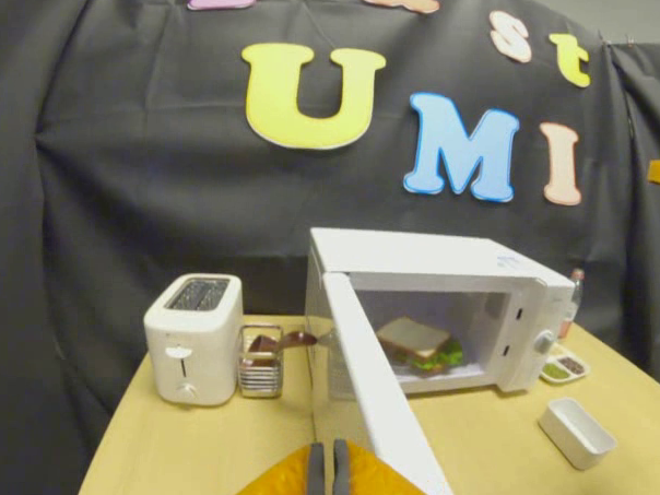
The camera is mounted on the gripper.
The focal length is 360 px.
Using depth, how far is the spot at pixel column 415, row 341 from the spot at pixel column 495, row 358? [inches] Answer in JSON.

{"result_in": 6.6}

depth from camera for the spot at pixel column 495, row 358
[inches] Answer in JSON.

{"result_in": 23.2}

Which is the more faraway one, the spot at pixel column 215, row 462 or the spot at pixel column 199, row 184? Answer in JSON.

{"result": "spot at pixel column 199, row 184"}

How far is the spot at pixel column 97, row 65 to the spot at pixel column 55, row 237? [inches] Answer in JSON.

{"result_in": 20.3}

please estimate depth for the spot at pixel column 566, row 317
[inches] Answer in JSON.

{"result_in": 29.6}

How far into the scene is the spot at pixel column 97, row 65, counting from the camera? [inches] Answer in JSON.

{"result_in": 24.5}

Estimate how far from the lens the spot at pixel column 415, row 341 is. [inches] Answer in JSON.

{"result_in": 26.1}

